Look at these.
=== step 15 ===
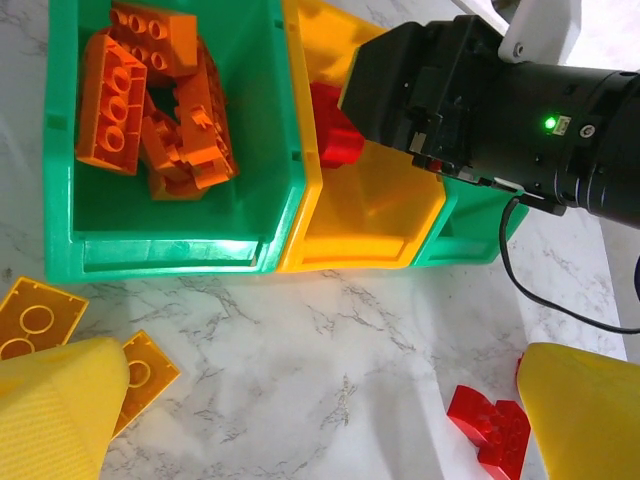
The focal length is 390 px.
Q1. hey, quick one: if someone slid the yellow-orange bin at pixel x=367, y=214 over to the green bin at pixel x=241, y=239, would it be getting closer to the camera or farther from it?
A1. closer

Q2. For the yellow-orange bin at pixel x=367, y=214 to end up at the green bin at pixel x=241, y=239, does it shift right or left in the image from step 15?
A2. left

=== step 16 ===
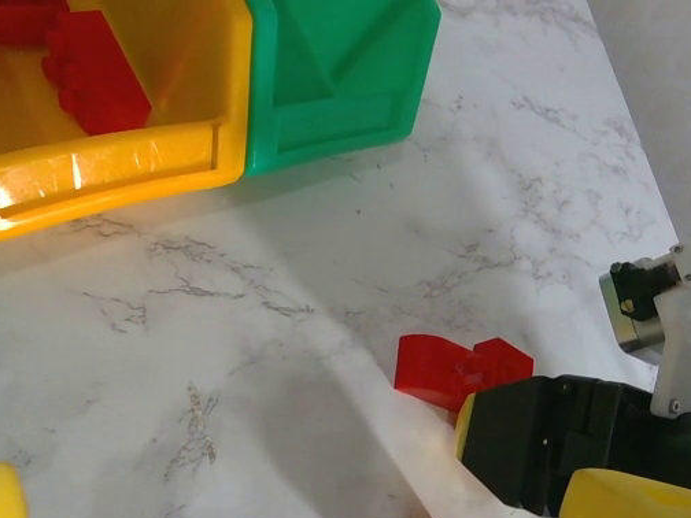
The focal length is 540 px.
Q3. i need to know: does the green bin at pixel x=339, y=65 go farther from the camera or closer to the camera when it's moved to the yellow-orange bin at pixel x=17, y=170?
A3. closer

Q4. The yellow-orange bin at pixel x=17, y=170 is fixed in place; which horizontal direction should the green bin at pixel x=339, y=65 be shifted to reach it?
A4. left

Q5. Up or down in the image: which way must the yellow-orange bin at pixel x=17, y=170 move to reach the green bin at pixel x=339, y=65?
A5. up

